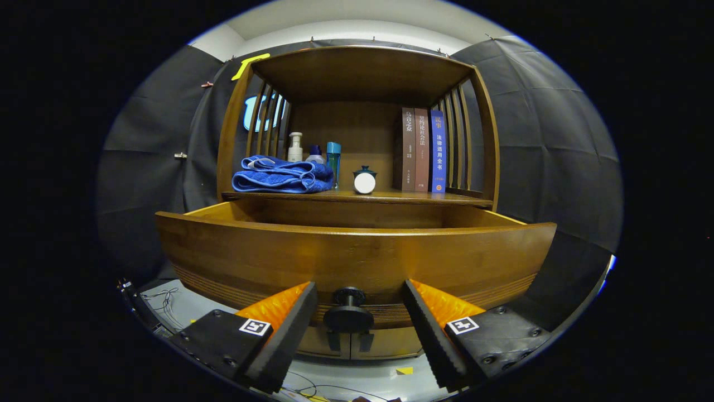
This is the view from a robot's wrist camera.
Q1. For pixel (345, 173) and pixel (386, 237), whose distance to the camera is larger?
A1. pixel (345, 173)

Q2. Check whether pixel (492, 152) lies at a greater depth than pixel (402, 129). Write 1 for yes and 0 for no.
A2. 0

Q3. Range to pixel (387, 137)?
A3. 23.4 inches

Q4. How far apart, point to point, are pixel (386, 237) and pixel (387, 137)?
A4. 22.1 inches

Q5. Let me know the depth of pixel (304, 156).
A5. 23.6 inches

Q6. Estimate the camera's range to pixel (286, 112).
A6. 21.6 inches

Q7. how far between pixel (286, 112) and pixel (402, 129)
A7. 17.1 inches

